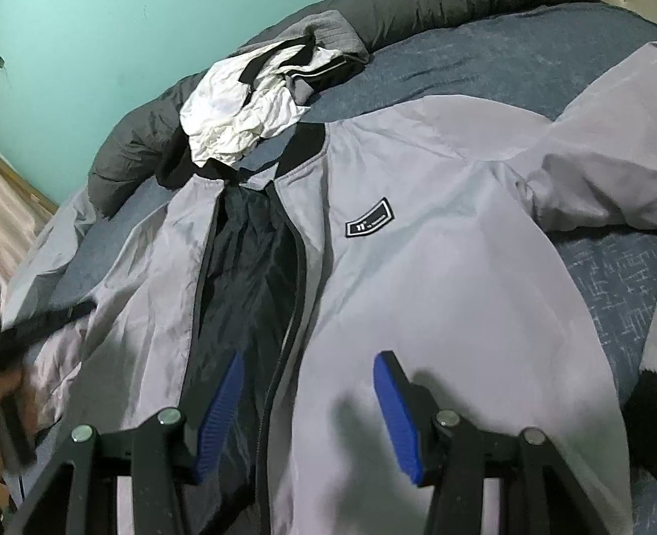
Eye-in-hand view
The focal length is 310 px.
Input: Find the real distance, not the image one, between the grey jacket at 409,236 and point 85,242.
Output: 127.8 centimetres or so.
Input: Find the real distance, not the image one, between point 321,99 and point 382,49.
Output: 23.7 centimetres or so.
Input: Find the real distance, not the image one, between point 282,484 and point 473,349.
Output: 11.9 centimetres or so.
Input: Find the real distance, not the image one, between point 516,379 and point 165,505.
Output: 13.5 centimetres or so.
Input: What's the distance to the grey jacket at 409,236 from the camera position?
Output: That's 17.7 centimetres.
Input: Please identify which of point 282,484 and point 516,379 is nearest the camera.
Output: Going with point 516,379.
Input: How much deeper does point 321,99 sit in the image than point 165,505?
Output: That's about 49.8 centimetres.
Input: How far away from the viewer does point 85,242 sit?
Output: 95.0 centimetres or so.
